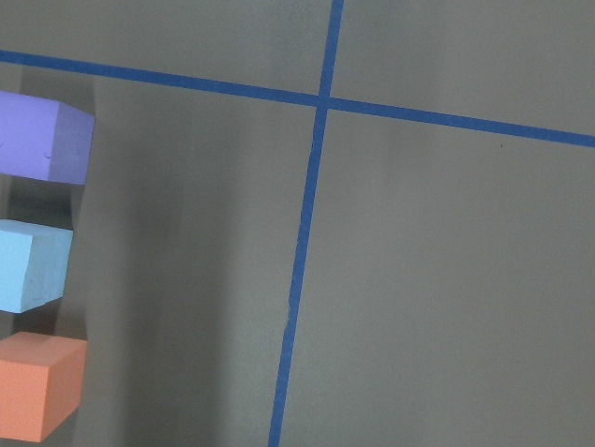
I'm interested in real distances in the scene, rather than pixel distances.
Point (313, 310) and point (115, 104) sit about 9.9 inches from each other.
Point (471, 108) lies at roughly 15.1 inches from the camera.
Point (171, 239) appears at a camera distance of 15.1 inches.
Point (263, 236) sits 15.2 inches from the camera.
Point (72, 153) is at a depth of 13.7 inches.
Point (313, 310) sits 15.3 inches from the camera.
Point (115, 104) sits 14.9 inches from the camera.
Point (303, 126) sits 15.0 inches from the camera.
